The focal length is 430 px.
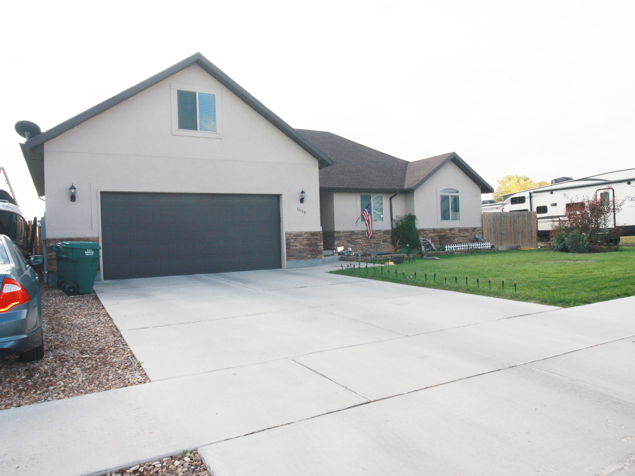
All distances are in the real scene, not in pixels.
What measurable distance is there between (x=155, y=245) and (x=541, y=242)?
65.4 feet

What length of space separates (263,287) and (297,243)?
455 cm

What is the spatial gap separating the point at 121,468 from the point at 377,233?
57.9ft

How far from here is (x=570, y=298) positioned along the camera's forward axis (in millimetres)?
8073

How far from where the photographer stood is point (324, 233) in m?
19.3

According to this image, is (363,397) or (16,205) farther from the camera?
(16,205)

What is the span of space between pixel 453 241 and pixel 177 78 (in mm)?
14721

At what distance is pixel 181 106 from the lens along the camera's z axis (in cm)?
1325

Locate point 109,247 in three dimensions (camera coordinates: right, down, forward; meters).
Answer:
(-5.94, 0.27, 12.29)

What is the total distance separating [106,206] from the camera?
1229cm

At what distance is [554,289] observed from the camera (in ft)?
29.7

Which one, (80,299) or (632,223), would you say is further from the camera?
(632,223)

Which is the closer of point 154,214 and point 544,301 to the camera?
point 544,301

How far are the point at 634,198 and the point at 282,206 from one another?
16230 mm

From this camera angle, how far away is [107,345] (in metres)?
5.76

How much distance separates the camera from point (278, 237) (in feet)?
48.7

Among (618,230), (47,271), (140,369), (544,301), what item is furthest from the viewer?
(618,230)

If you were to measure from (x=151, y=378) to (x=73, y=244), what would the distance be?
6.58 m

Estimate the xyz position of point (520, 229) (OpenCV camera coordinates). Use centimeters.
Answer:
(1052, -42, 2272)

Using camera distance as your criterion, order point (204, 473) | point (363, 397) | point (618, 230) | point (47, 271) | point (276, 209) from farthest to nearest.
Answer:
point (618, 230) → point (276, 209) → point (47, 271) → point (363, 397) → point (204, 473)

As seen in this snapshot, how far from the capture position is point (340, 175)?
19.5 m

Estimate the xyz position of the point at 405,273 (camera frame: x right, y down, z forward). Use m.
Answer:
(2.54, 1.04, 12.58)

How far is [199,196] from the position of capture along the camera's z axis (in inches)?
530
